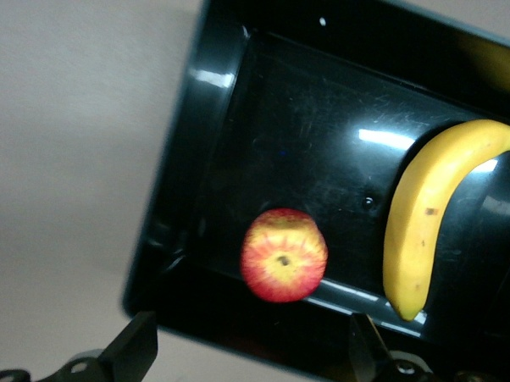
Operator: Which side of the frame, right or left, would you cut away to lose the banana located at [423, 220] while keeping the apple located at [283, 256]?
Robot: right
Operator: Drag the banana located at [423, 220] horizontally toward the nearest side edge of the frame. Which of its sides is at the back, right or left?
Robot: left
